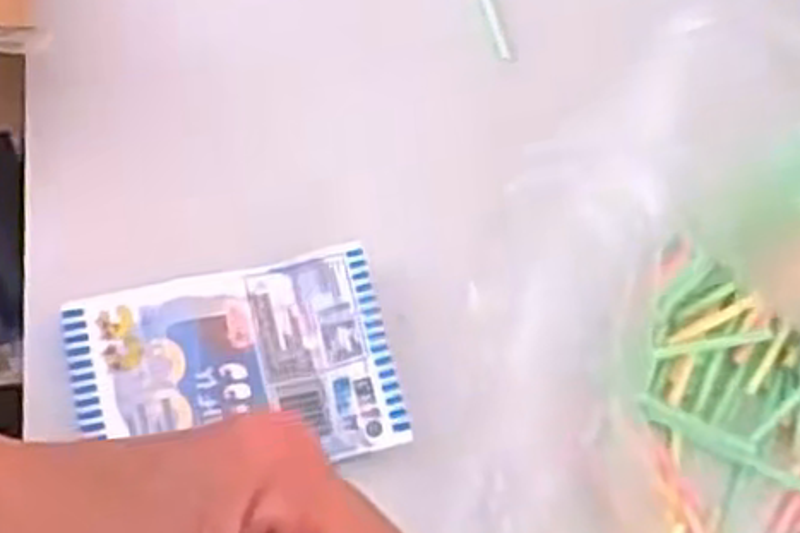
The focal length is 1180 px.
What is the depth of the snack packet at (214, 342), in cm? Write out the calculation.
Endpoints: (70, 404), (390, 339)
Real size ~ 10.9 cm
Apparent size = sqrt((390 - 70)**2 + (404 - 339)**2) = 327 px
Distance = focal length * real size / apparent size = 1180 * 10.9 / 327 = 39.3 cm
